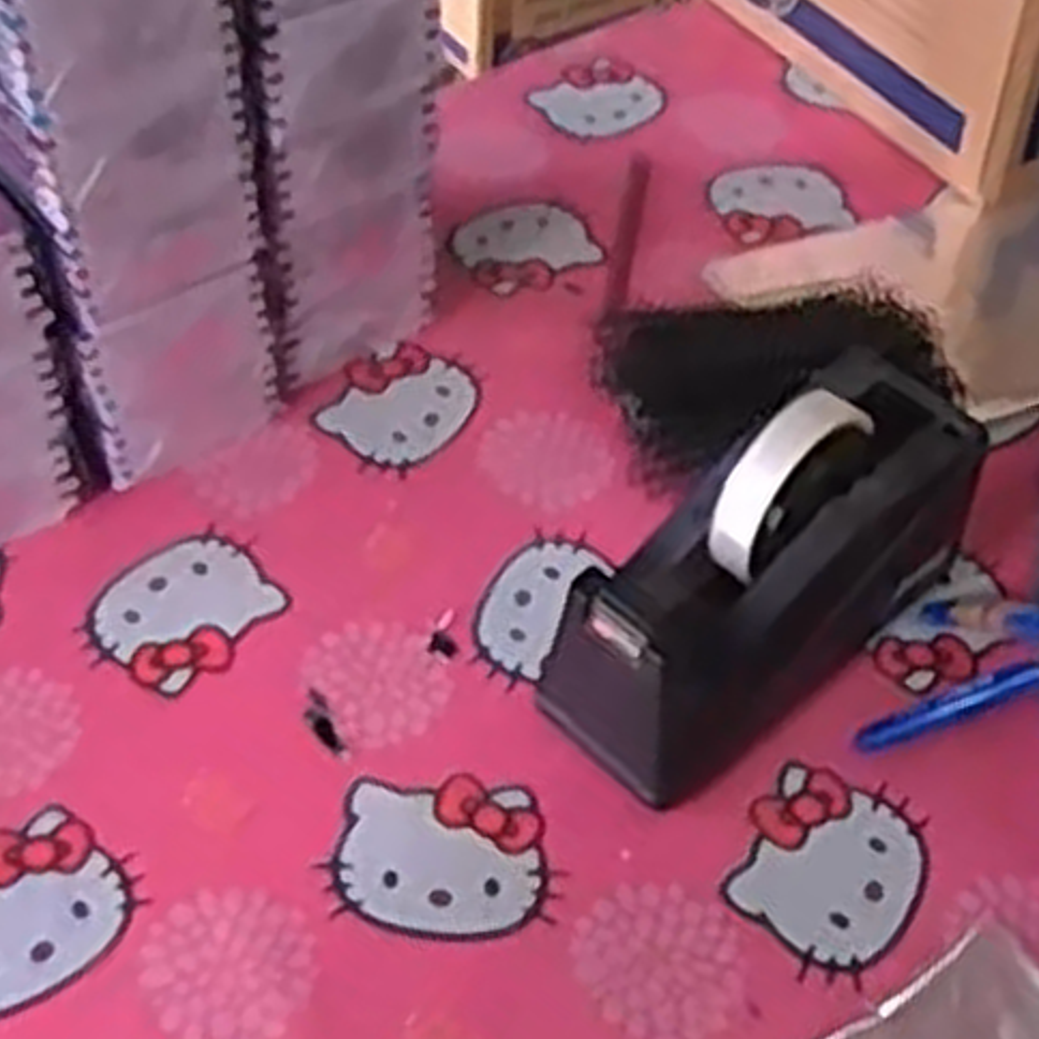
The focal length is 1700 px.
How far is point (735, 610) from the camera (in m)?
0.683
